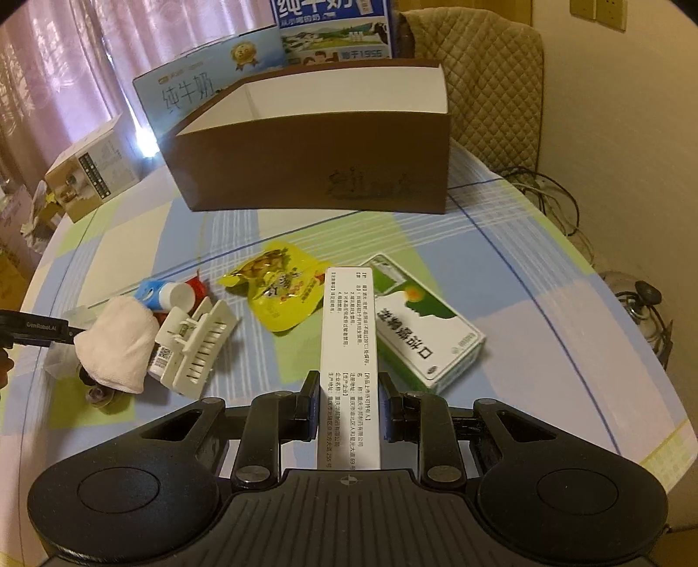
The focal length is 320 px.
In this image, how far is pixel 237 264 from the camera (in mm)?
334

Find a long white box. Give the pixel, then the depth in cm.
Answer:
[347, 314], 14.8 cm

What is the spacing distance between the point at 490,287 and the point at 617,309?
0.135 metres

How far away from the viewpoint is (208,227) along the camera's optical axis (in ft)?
1.253

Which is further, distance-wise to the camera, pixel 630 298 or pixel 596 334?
pixel 630 298

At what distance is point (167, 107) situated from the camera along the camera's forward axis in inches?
17.33

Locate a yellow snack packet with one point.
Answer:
(279,287)

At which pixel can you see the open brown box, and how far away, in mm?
(314, 162), 314 mm

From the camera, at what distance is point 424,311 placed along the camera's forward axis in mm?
227

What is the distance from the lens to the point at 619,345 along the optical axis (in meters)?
0.210

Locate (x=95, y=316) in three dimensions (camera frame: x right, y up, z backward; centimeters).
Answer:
(-31.8, -1.8, -32.0)

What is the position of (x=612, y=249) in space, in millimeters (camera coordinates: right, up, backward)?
(691, 138, -643)

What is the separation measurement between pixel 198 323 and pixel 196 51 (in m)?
0.494

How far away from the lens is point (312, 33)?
456 millimetres

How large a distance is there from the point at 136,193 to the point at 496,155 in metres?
0.881

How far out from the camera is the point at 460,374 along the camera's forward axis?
219 millimetres

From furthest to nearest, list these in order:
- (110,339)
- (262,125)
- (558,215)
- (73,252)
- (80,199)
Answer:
1. (558,215)
2. (80,199)
3. (73,252)
4. (262,125)
5. (110,339)

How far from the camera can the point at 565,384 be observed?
0.669ft

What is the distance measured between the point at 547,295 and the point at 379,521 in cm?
27.5

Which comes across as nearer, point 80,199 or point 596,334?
point 596,334
